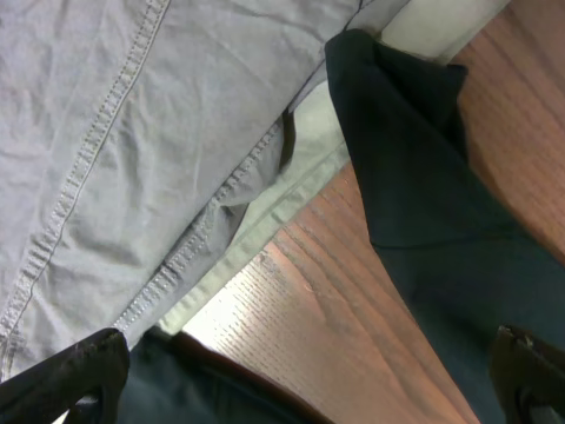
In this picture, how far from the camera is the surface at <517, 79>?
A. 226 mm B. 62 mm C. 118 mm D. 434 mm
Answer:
A
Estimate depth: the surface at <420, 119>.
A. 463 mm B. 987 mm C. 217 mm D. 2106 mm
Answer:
C
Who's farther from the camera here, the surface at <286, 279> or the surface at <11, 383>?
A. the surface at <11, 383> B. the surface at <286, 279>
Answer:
B
